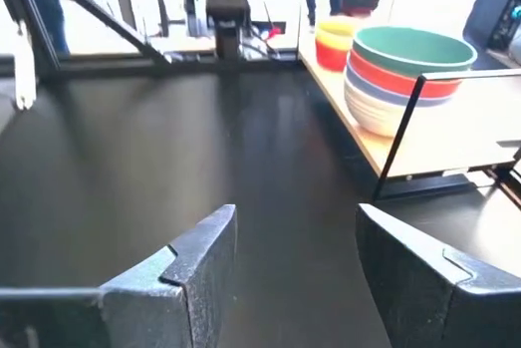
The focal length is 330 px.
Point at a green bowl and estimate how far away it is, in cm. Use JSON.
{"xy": [412, 52], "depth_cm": 47.0}
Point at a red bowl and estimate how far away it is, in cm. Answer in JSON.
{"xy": [331, 57], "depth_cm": 60.7}
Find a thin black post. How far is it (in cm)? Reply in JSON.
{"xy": [419, 84], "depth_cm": 32.4}
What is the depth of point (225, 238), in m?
0.085
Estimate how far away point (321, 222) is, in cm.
40.7
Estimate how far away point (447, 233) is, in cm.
39.9
